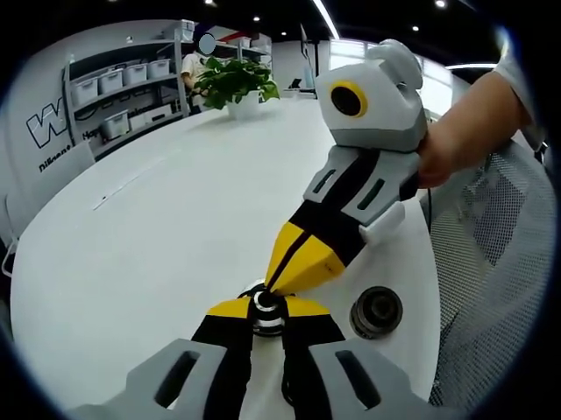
[INFO] camera distance pixel (256,159) minus the small silver metal wheel located at (267,313) (metres): 0.240
[INFO] distance camera to pixel (249,208) (metres): 0.234
[INFO] measured depth of pixel (126,187) (metres): 0.310
[INFO] farther one between pixel (141,185) and pixel (260,134): pixel (260,134)
[INFO] pixel (388,83) distance to camera (metres): 0.073
[INFO] distance from camera to pixel (298,97) (metres): 1.576
[INFO] estimated 3D distance, pixel (298,97) to the small silver metal wheel located at (267,313) (metres): 1.914
